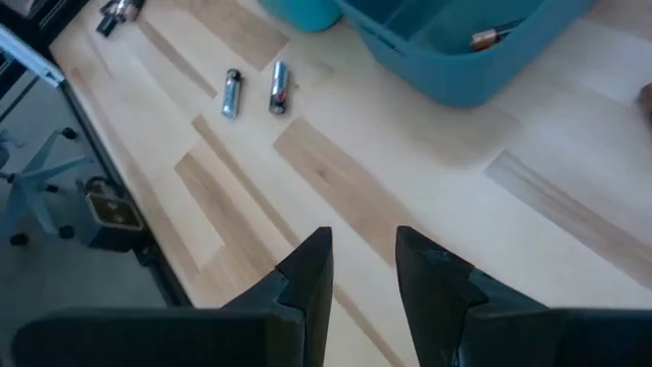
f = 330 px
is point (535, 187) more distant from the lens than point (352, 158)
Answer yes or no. no
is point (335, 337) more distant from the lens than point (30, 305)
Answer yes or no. no
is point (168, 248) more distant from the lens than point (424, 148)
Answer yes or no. yes
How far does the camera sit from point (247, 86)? 0.337 metres
